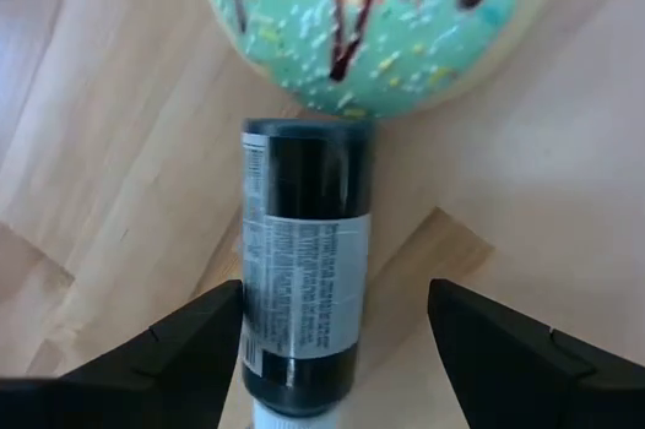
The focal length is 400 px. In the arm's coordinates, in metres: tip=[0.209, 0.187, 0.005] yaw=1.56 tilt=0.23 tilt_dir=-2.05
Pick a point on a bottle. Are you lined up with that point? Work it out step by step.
Bottle: pixel (308, 157)
Spot straight below the gripper: (339, 293)
Gap right in the image ≈ -0.005 m
Gap up in the image ≈ 0.038 m
Image right, in the arm's axes = (cos(yaw), sin(yaw)) = (cos(1.56), sin(1.56)) = (0.011, 1.000)
Image up, in the arm's axes = (-sin(yaw), cos(yaw)) = (-1.000, 0.011)
Move = gap right × image right + gap up × image up = -0.005 × (0.011, 1.000) + 0.038 × (-1.000, 0.011) = (-0.038, -0.005) m
Goal = tip + move = (0.209, 0.187) + (-0.038, -0.005) = (0.171, 0.182) m
Distance to move = √((-0.038)² + (-0.005)²) = 0.038 m
Lined up (within 0.02 m)? 0.038 ≥ 0.02, so no
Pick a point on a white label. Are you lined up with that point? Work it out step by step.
White label: pixel (303, 255)
Spot straight below the gripper: (339, 293)
Gap right in the image ≈ -0.007 m
Gap up in the image ≈ 0.015 m
Image right, in the arm's axes = (cos(yaw), sin(yaw)) = (cos(1.56), sin(1.56)) = (0.011, 1.000)
Image up, in the arm's axes = (-sin(yaw), cos(yaw)) = (-1.000, 0.011)
Move = gap right × image right + gap up × image up = -0.007 × (0.011, 1.000) + 0.015 × (-1.000, 0.011) = (-0.015, -0.007) m
Goal = tip + move = (0.209, 0.187) + (-0.015, -0.007) = (0.194, 0.180) m
Distance to move = √((-0.015)² + (-0.007)²) = 0.017 m
Lined up (within 0.02 m)? 0.017 < 0.02, so yes
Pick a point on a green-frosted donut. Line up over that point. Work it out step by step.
Green-frosted donut: pixel (366, 56)
Spot straight below the gripper: (339, 293)
Gap right in the image ≈ 0.006 m
Gap up in the image ≈ 0.060 m
Image right, in the arm's axes = (cos(yaw), sin(yaw)) = (cos(1.56), sin(1.56)) = (0.011, 1.000)
Image up, in the arm's axes = (-sin(yaw), cos(yaw)) = (-1.000, 0.011)
Move = gap right × image right + gap up × image up = 0.006 × (0.011, 1.000) + 0.060 × (-1.000, 0.011) = (-0.060, 0.007) m
Goal = tip + move = (0.209, 0.187) + (-0.060, 0.007) = (0.149, 0.194) m
Distance to move = √((-0.060)² + 0.007²) = 0.060 m
Lined up before the move (within 0.02 m)? 0.060 ≥ 0.02, so no
